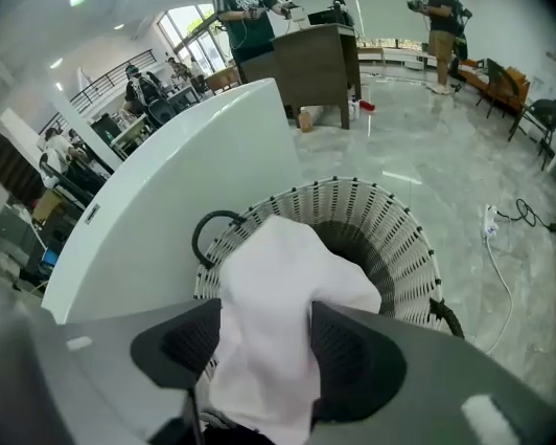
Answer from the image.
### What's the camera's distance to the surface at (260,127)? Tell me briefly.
Measured from the camera, the surface at (260,127) is 0.373 m away.

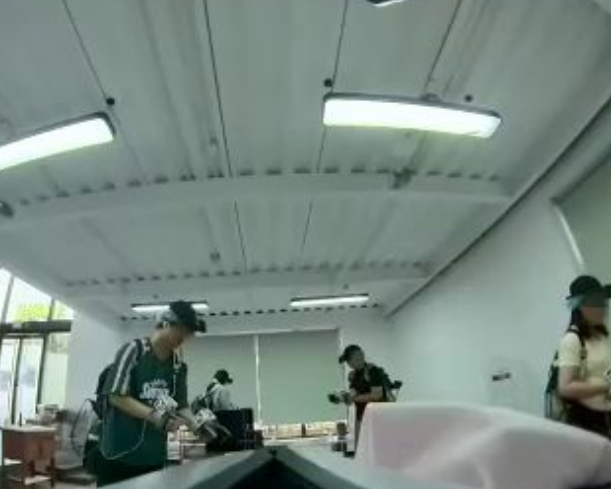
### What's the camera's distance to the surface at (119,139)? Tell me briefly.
Measured from the camera, the surface at (119,139) is 1.841 m away.

